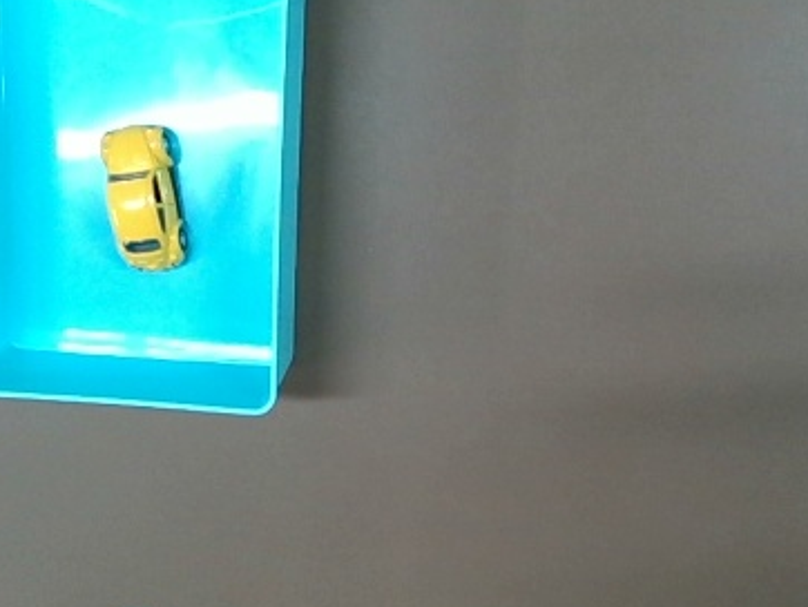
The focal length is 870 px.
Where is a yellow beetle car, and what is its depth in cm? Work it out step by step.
Location: (143, 208)
Edge pixels: (130, 128), (156, 271)
Size in the image = √((156 - 130)² + (271 - 128)²) = 145 px
Real size ≈ 10.3 cm
Depth = focal length · real size / size in the image = 870 · 10.3 / 145 = 61.8 cm
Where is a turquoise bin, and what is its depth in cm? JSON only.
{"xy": [70, 14], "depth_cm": 62.6}
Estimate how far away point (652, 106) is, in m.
0.63
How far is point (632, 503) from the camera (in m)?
0.69
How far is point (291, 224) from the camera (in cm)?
61.3
